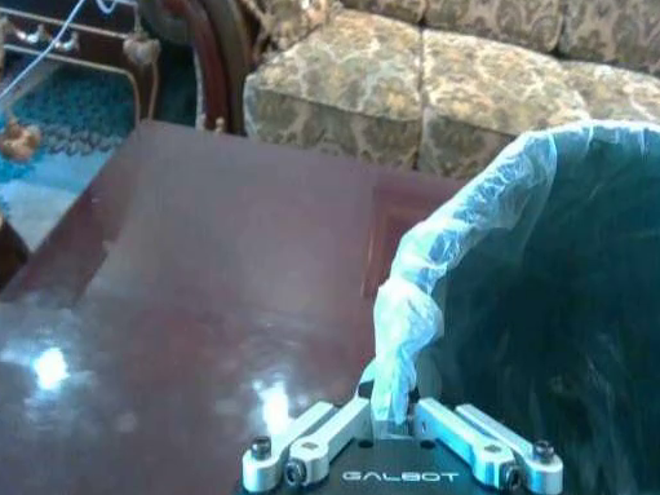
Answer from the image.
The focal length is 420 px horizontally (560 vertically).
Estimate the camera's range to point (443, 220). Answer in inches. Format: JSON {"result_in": 7.1}
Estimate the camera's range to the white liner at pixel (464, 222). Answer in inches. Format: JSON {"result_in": 7.1}
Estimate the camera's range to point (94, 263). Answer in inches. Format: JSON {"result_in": 24.2}
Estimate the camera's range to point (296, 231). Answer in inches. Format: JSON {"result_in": 27.1}
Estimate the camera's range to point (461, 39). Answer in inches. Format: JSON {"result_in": 58.9}
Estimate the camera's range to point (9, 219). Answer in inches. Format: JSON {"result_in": 54.8}
